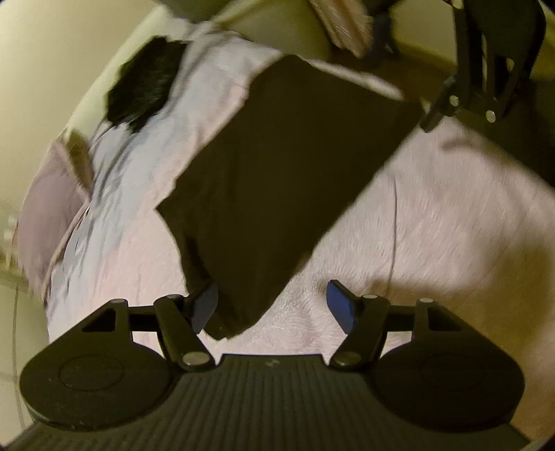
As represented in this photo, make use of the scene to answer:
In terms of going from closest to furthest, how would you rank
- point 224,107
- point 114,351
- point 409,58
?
point 114,351
point 224,107
point 409,58

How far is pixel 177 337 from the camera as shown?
0.230 feet

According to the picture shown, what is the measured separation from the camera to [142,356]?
0.189 feet

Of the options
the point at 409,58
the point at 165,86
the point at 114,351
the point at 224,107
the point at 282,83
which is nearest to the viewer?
the point at 114,351

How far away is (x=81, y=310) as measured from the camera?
534mm

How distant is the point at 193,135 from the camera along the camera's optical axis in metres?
0.460

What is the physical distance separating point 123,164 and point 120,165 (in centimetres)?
3.4

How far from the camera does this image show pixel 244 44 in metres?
0.538

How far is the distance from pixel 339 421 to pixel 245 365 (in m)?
0.029

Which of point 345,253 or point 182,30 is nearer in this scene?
point 345,253

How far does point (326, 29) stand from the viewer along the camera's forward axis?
1006mm

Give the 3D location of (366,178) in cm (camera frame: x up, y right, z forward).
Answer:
(4.3, 8.1, 21.1)

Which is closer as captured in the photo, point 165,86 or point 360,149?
point 360,149

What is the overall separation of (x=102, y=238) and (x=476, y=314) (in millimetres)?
743

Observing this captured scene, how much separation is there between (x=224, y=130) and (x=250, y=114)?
0.044 m

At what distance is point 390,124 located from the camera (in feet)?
0.701

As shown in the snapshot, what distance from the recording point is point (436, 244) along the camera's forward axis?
0.161 m

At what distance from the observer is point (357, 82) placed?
267mm

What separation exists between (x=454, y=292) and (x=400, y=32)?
123.3 cm

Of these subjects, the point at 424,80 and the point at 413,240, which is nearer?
the point at 413,240

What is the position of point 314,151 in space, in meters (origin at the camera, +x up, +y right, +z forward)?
(0.076, 0.040, 0.244)

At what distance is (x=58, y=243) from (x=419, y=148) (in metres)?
1.249

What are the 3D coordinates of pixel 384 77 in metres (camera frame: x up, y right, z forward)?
(0.699, 0.516, 0.957)
